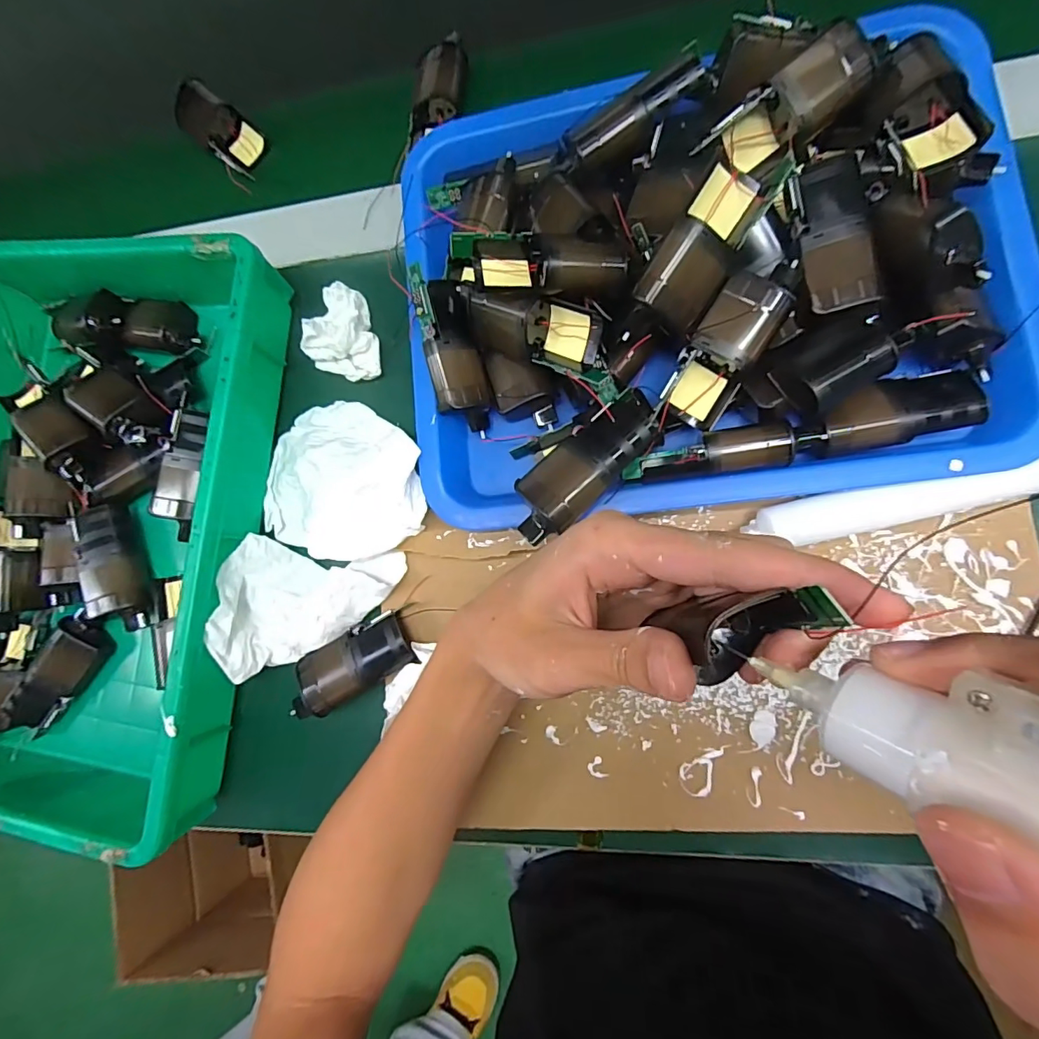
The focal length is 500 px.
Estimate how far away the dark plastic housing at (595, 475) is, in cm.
26.7
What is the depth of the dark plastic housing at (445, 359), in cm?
30.3
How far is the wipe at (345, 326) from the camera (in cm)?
33.2
